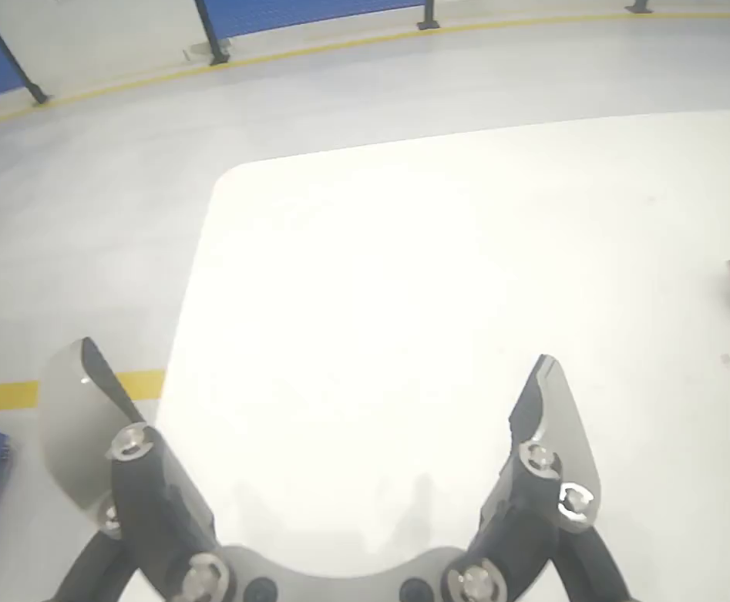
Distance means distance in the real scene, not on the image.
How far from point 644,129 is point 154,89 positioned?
3.109 metres

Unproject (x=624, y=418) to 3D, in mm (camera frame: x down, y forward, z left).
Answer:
(84, 264, -189)

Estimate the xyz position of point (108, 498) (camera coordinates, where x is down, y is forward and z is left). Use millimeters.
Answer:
(42, 70, 55)

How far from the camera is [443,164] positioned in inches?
21.07

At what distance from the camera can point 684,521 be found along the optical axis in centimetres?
21.3

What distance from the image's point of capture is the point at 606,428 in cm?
26.1

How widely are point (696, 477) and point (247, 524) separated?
0.313m

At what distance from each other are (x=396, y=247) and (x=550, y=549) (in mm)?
391

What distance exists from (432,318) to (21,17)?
12.145ft

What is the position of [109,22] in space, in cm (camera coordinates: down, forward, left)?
(-190.3, 246.3, 173.6)

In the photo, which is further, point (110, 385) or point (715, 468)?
point (715, 468)

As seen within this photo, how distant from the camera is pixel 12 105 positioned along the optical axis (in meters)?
2.678

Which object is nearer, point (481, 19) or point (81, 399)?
point (81, 399)

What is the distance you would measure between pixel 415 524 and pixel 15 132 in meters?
3.773

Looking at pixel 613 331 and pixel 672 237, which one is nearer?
pixel 613 331

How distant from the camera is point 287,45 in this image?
2649 mm

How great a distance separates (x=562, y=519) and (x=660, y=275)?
35.5 cm

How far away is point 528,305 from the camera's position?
348 mm

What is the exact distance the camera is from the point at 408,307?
37.6cm

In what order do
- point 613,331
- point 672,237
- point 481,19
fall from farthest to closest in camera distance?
point 481,19
point 672,237
point 613,331

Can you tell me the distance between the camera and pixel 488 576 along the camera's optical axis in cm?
5.6

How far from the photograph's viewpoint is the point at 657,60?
1.955 metres

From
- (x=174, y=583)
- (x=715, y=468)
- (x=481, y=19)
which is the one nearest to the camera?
(x=174, y=583)
